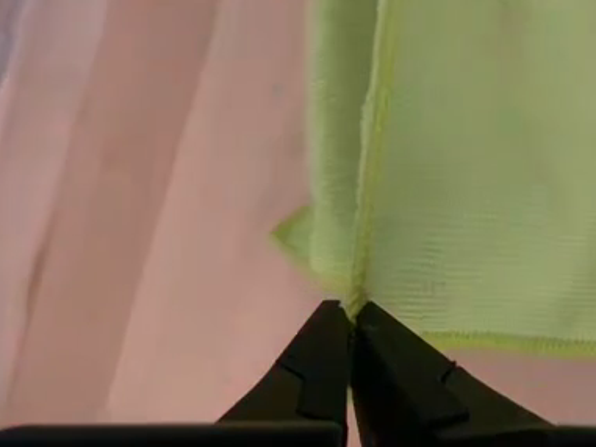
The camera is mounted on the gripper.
- farthest of the surface at (476, 363) and the surface at (43, 92): surface at (43, 92)
- the surface at (571, 141) depth (from camera) (millimeters): 181
- dist the surface at (125, 247) to the surface at (21, 193) (millimeters): 56
- farther target (the surface at (585, 244), the surface at (21, 193)): surface at (21, 193)
- depth reading for the surface at (125, 247) (millimeters): 219
- Distance (the surface at (476, 363), the surface at (571, 141)) (millimeters): 89
